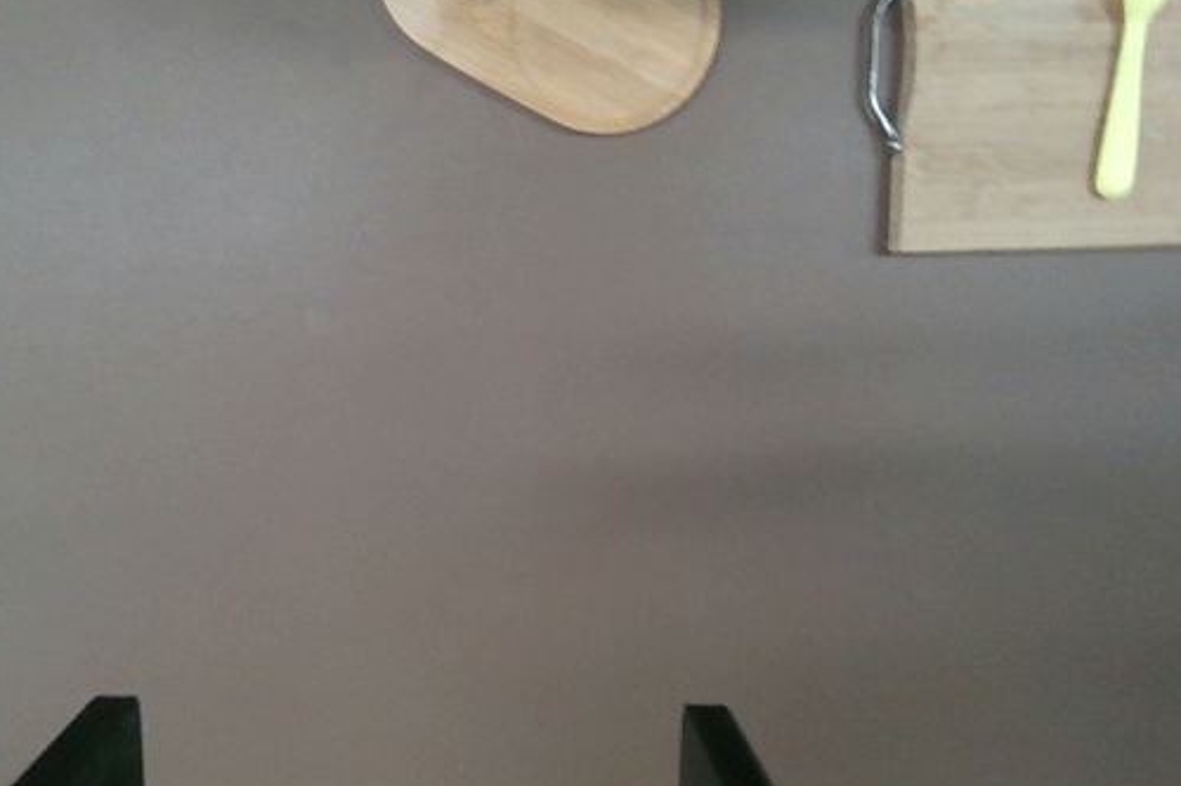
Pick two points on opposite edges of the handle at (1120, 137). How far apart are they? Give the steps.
Actual size ≈ 10.4 cm
Edges: (1112, 200), (1137, 24)
Apparent size = √((1137 − 1112)² + (200 − 24)²) = 178 px
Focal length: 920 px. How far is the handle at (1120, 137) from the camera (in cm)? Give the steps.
Distance = focal length × actual size / apparent size = 920 × 10.4 / 178 = 53.8 cm
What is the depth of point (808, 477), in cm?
61.5
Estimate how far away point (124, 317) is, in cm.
59.5
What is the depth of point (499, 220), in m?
0.59
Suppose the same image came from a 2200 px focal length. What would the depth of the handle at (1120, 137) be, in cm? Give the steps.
Distance = focal length × actual size / apparent size = 2200 × 10.4 / 178 = 128.5 cm
